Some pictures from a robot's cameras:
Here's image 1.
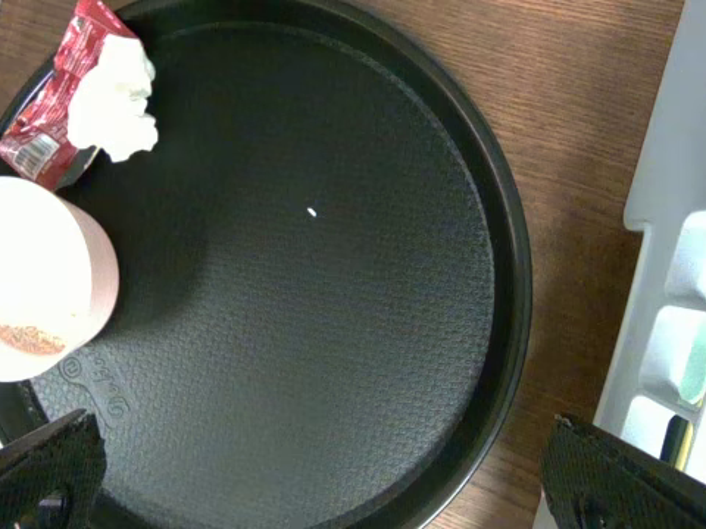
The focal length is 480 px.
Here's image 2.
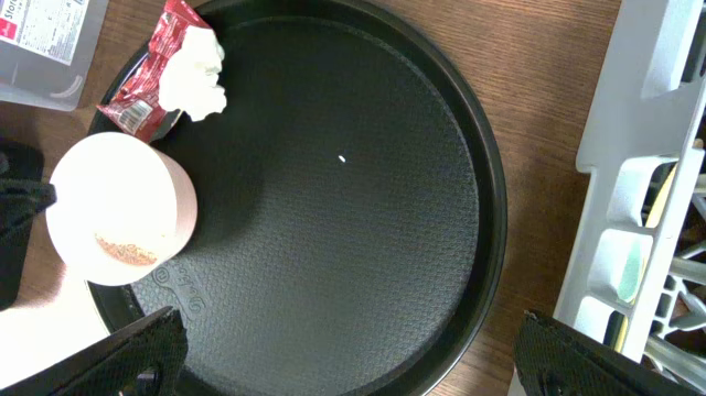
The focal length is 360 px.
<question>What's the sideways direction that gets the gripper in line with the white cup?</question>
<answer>Left</answer>
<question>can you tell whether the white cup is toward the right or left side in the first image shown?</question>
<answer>Left</answer>
